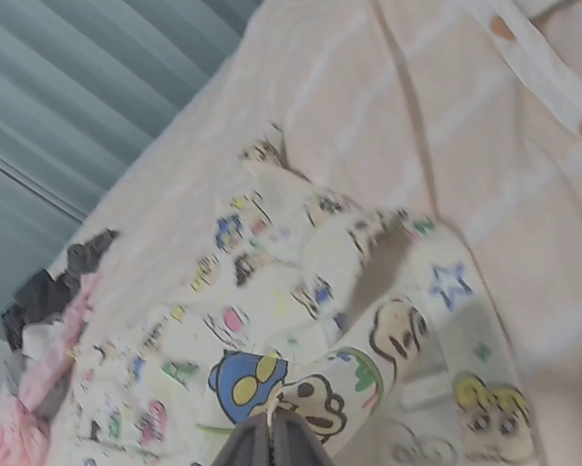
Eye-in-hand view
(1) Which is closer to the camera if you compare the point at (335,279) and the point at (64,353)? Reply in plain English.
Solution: the point at (335,279)
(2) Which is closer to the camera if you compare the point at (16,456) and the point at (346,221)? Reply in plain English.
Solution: the point at (346,221)
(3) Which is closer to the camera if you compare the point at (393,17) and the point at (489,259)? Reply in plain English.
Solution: the point at (489,259)
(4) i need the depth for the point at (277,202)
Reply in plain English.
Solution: It's about 0.310 meters away.
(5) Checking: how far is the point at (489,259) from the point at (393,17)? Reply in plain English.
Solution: ~0.217 meters
